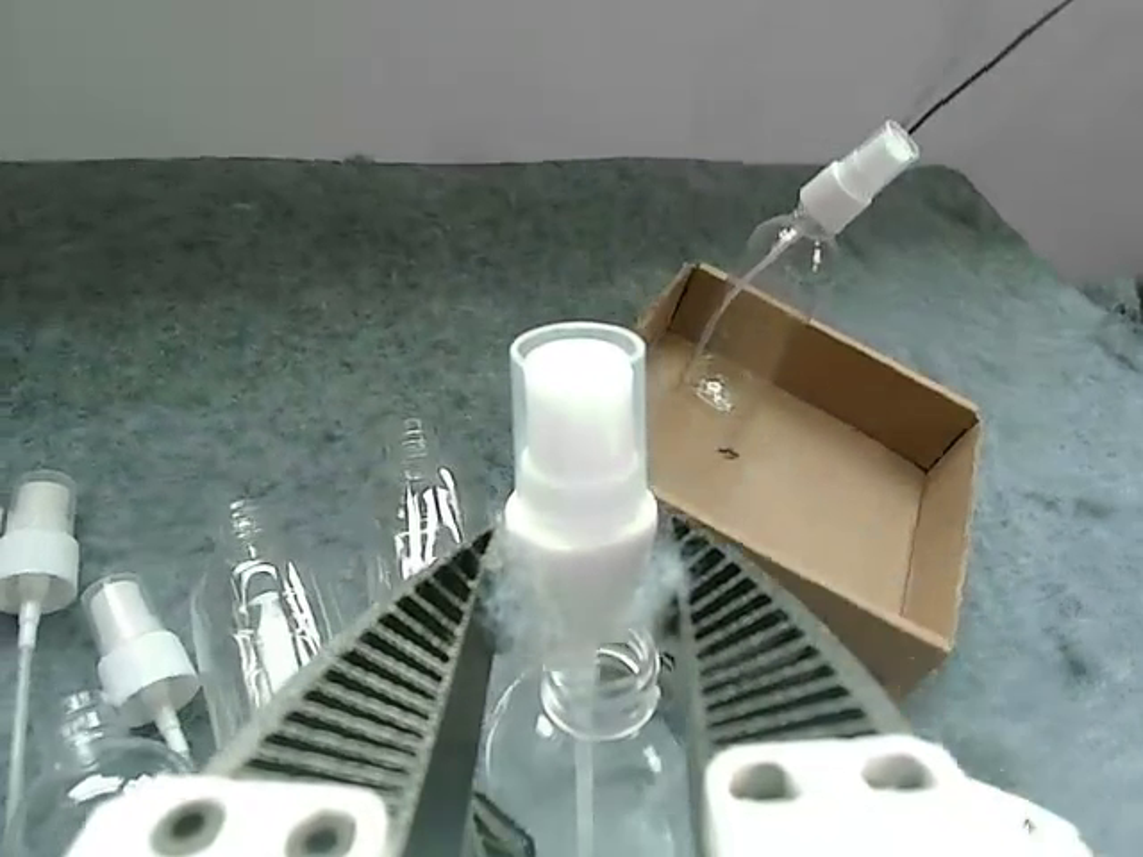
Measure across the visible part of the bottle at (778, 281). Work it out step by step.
Physical size ≈ 13.5 cm
Edges: (702, 399), (875, 133)
Size in the image = sqrt((875 - 702)^2 + (399 - 133)^2) = 317 px
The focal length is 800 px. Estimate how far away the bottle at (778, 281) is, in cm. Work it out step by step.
Depth = focal length * physical size / size in the image = 800 * 13.5 / 317 = 34.1 cm
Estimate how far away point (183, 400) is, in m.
0.312
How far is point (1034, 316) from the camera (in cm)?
53.7
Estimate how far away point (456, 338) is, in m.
0.377
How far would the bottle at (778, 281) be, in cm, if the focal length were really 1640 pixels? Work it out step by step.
Depth = focal length * physical size / size in the image = 1640 * 13.5 / 317 = 69.8 cm
